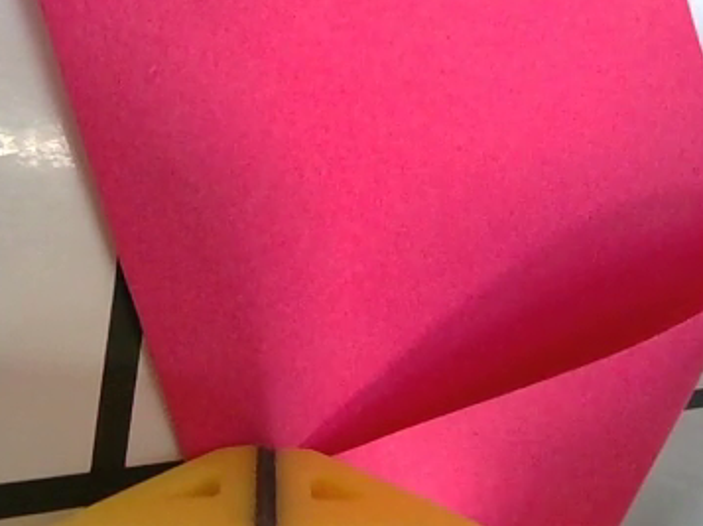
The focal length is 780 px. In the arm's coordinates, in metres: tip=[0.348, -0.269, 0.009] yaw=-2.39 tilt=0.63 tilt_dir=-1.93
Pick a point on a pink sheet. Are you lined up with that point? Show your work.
Pink sheet: pixel (379, 121)
Spot straight below the gripper: (263, 485)
Offset right in the image ~ 0.016 m
Offset up in the image ~ 0.043 m
Image right, in the arm's axes = (cos(yaw), sin(yaw)) = (cos(-2.39), sin(-2.39)) = (-0.731, -0.683)
Image up, in the arm's axes = (-sin(yaw), cos(yaw)) = (0.683, -0.731)
Move = offset right * image right + offset up * image up = 0.016 * (-0.731, -0.683) + 0.043 * (0.683, -0.731) = (0.018, -0.042) m
Goal = tip + move = (0.348, -0.269) + (0.018, -0.042) = (0.366, -0.311) m
Distance to move = sqrt(0.018**2 + (-0.042)**2) = 0.046 m
Lined up (within 0.02 m)? 0.046 >= 0.02, so no
